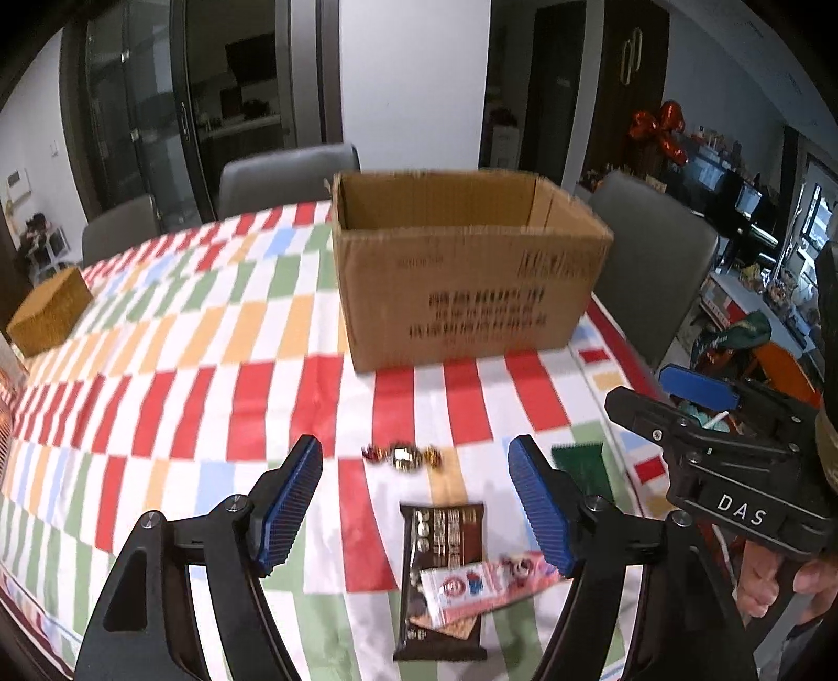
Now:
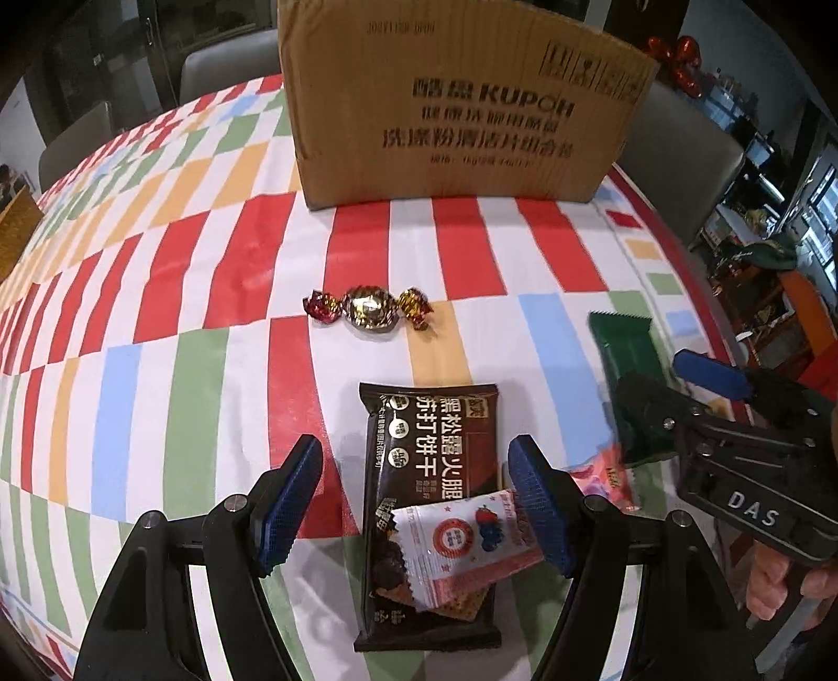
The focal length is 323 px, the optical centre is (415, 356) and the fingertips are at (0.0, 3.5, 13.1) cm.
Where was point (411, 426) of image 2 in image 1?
[430, 527]
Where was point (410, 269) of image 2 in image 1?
[429, 427]
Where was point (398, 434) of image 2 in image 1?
[423, 532]
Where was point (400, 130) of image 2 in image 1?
[420, 326]
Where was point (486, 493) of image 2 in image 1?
[473, 562]
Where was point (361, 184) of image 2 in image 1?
[394, 358]
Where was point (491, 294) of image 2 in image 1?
[482, 439]
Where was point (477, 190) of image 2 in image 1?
[476, 354]
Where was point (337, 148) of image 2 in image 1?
[378, 338]
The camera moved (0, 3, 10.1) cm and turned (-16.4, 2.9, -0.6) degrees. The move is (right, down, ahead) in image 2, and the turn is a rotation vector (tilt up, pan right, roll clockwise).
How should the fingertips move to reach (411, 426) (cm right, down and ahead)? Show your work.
Match in image 1: (430, 527)
Lens distortion: too large to triangulate
Estimated depth ≈ 12.7 cm
Right of the camera = (x − centre x) × depth ÷ focal length = (411 − 415) × 12.7 ÷ 323 = -0.2 cm
Down from the camera = (y − centre y) × depth ÷ focal length = (426 − 356) × 12.7 ÷ 323 = 2.8 cm
Offset = (right, down, depth) − fingertips = (-0.2, 2.8, 12.7) − (0.0, 3.5, 13.1) = (-0.2, -0.7, -0.4) cm
Would the fingertips close on that exact spot? yes
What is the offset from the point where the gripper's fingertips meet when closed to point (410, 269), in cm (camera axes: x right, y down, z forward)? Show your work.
Match in image 1: (429, 427)
Lens distortion: too large to triangulate
Estimated depth ≈ 18.2 cm
Right of the camera = (x − centre x) × depth ÷ focal length = (410 − 415) × 18.2 ÷ 323 = -0.3 cm
Down from the camera = (y − centre y) × depth ÷ focal length = (269 − 356) × 18.2 ÷ 323 = -4.9 cm
Offset = (right, down, depth) − fingertips = (-0.3, -4.9, 18.2) − (0.0, 3.5, 13.1) = (-0.3, -8.4, 5.1) cm
Would the fingertips close on that exact spot? no
